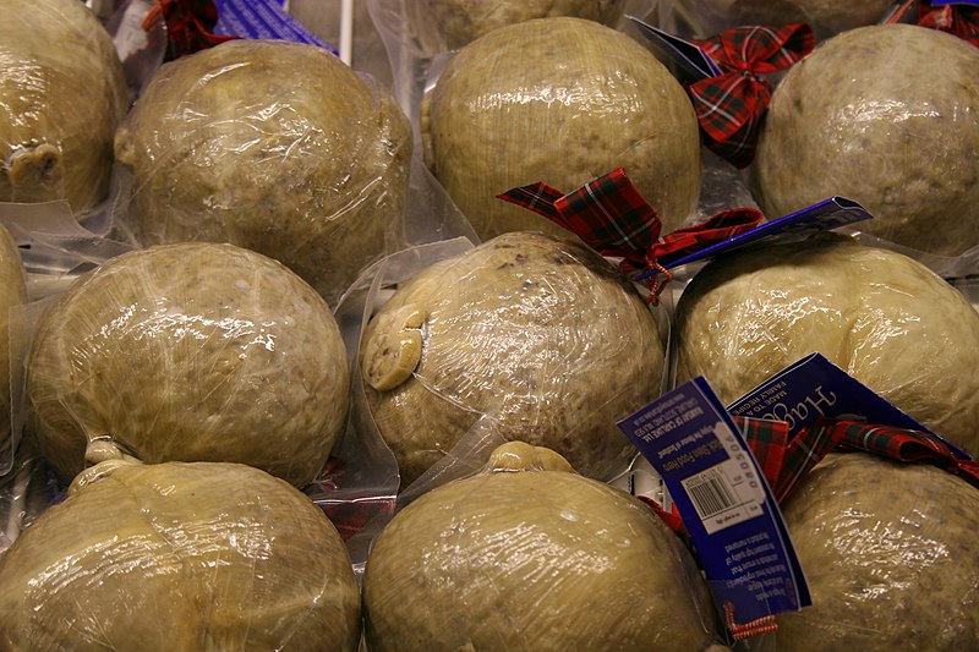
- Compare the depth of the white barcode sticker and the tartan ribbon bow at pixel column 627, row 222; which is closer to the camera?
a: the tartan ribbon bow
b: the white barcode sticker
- b: the white barcode sticker
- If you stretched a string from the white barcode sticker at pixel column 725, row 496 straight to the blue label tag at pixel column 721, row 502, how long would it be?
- 0.5 centimetres.
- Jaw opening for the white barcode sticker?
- 2.9 centimetres.
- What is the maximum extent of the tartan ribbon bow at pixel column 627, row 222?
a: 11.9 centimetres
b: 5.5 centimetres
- a: 11.9 centimetres
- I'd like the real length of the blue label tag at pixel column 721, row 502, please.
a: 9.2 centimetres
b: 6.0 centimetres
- a: 9.2 centimetres
